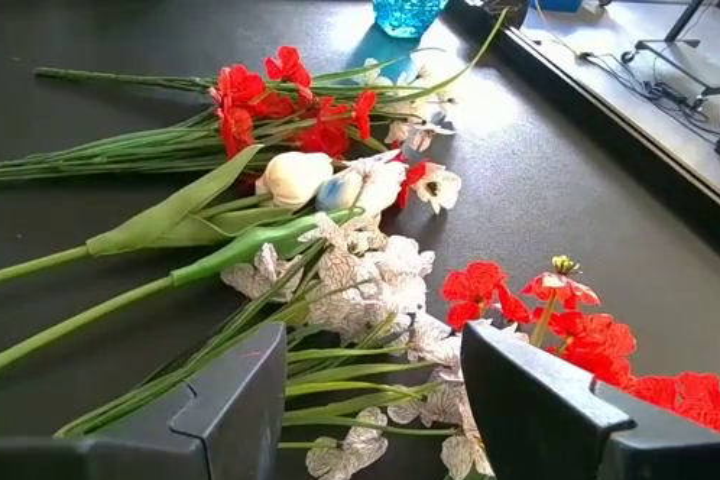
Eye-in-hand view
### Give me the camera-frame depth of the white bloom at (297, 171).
10.0 inches

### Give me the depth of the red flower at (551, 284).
8.0 inches

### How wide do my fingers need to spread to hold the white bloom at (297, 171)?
1.2 inches

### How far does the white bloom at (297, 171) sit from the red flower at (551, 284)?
5.5 inches

